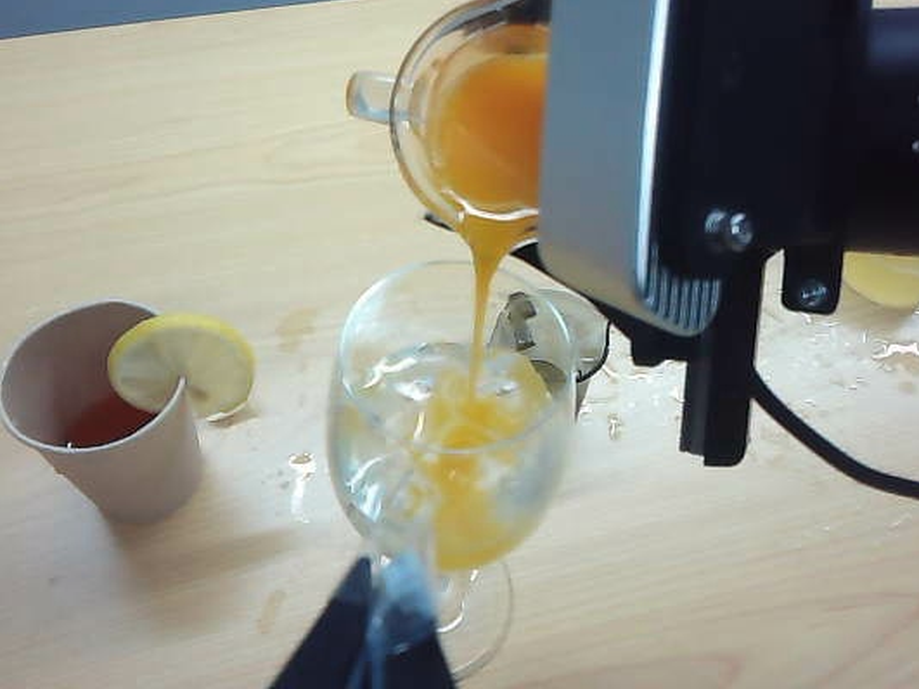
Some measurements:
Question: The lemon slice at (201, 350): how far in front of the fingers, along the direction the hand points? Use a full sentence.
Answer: Along where the gripper points, the separation between its tips and the lemon slice at (201, 350) is 8.1 inches.

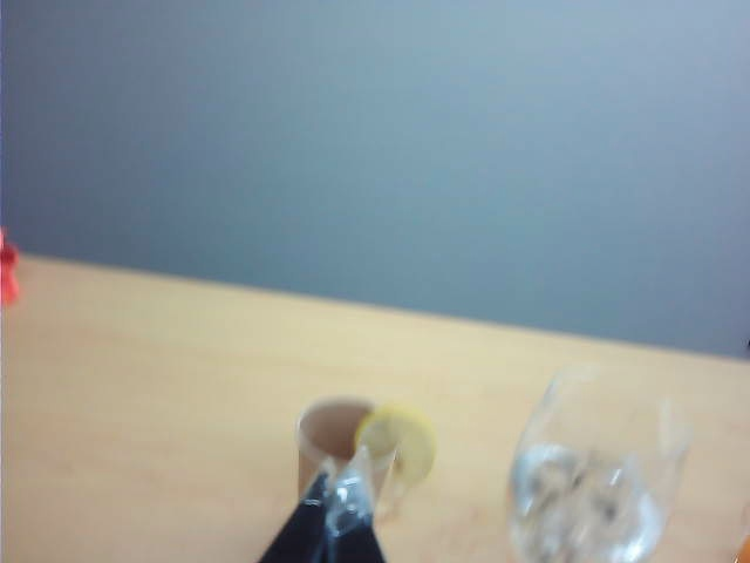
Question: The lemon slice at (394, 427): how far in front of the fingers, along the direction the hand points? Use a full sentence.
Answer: Along where the gripper points, the separation between its tips and the lemon slice at (394, 427) is 8.4 inches.

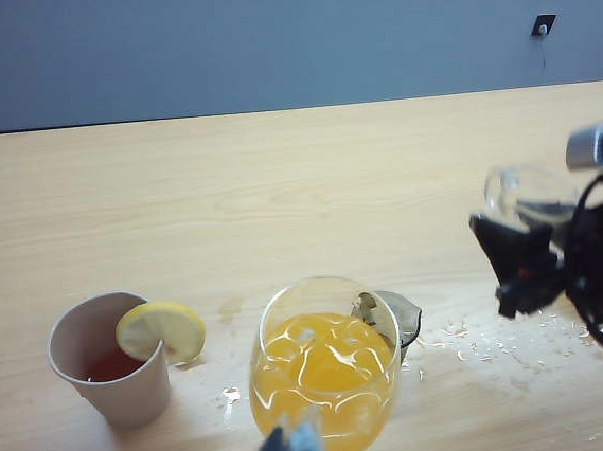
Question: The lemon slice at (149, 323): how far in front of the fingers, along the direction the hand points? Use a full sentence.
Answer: Along where the gripper points, the separation between its tips and the lemon slice at (149, 323) is 7.8 inches.

